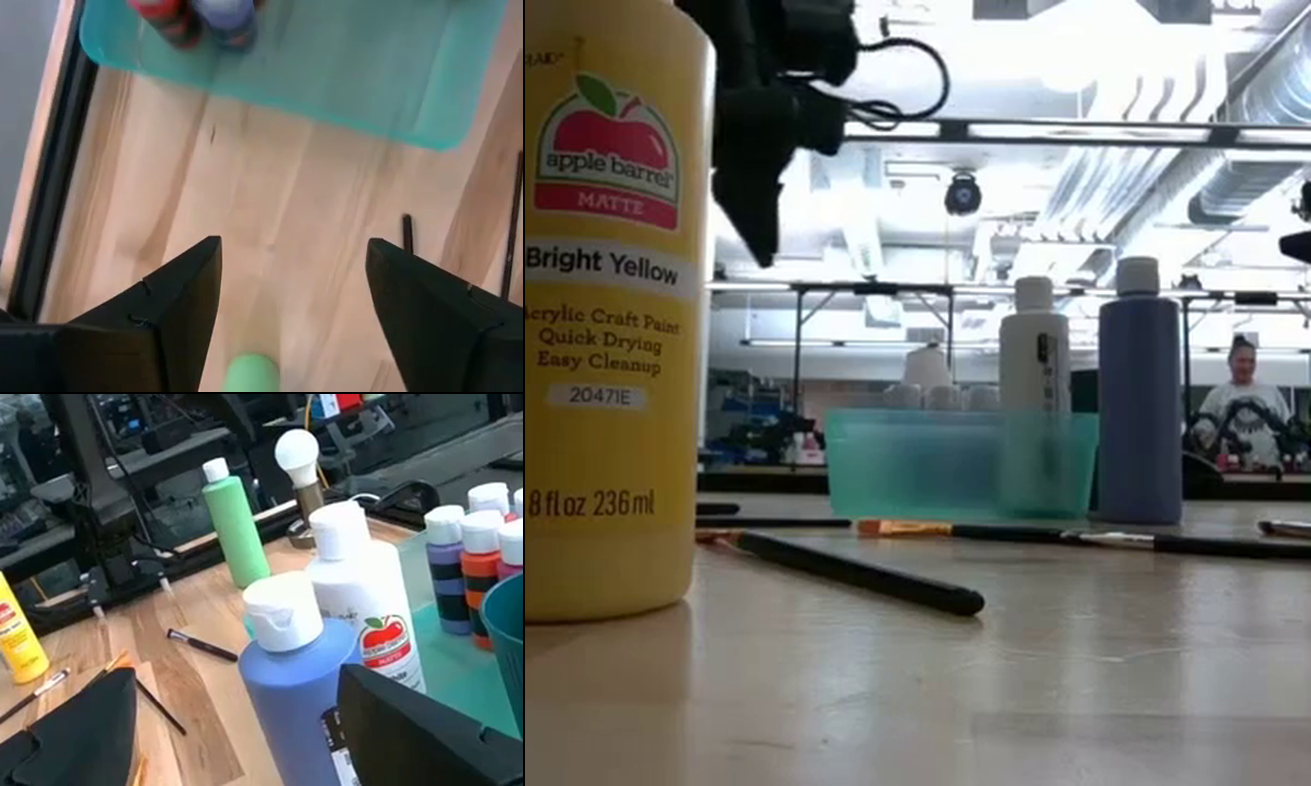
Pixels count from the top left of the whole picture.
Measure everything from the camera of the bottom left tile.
Which way should you move, and how far in each direction, so you point directly at the blue bottle near x=302, y=711? Reply in plain English.
I'd say 1.1in to the right and 2.0in down.
What is the projected distance from the fingertips to the blue bottle near x=302, y=711 along the approach direction? Reply in plain English.
Roughly 2.6in ahead of the tips.
